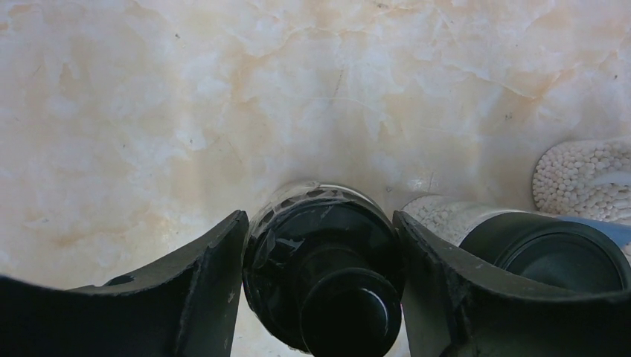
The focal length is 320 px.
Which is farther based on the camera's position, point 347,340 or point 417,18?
point 417,18

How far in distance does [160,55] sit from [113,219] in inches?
4.32

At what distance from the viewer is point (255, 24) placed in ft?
0.689

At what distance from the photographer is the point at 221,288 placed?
0.100 metres

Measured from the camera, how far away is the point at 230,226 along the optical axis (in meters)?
0.118

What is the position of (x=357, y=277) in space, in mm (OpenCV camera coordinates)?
(10, 28, 91)

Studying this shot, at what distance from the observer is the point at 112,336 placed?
53mm

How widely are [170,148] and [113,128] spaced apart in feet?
0.123

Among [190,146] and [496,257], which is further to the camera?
[190,146]

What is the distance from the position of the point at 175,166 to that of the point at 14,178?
99 mm

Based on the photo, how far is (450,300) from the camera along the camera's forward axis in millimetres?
82

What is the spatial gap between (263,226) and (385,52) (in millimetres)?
157

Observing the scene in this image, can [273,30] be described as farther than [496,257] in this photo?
Yes

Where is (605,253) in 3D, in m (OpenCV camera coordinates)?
(0.105, 0.027, 0.117)

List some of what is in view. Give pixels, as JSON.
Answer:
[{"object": "label", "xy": [603, 224]}]

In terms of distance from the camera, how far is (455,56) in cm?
22.2

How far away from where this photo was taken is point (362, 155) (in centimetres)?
21.8

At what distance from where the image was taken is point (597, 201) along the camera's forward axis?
19.9cm
